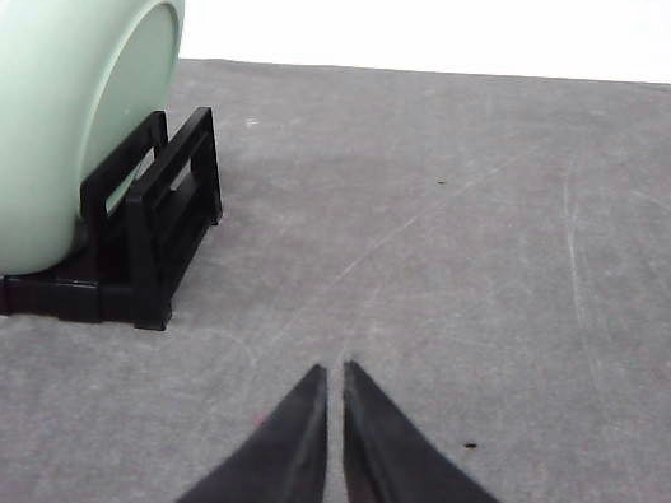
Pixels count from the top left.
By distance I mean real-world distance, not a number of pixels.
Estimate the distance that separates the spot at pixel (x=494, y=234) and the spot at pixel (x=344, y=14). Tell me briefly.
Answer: My estimate is 386 millimeters.
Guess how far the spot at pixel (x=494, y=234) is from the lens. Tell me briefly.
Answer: The depth is 384 millimeters.
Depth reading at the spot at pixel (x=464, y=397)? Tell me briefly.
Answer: 266 millimeters or so.
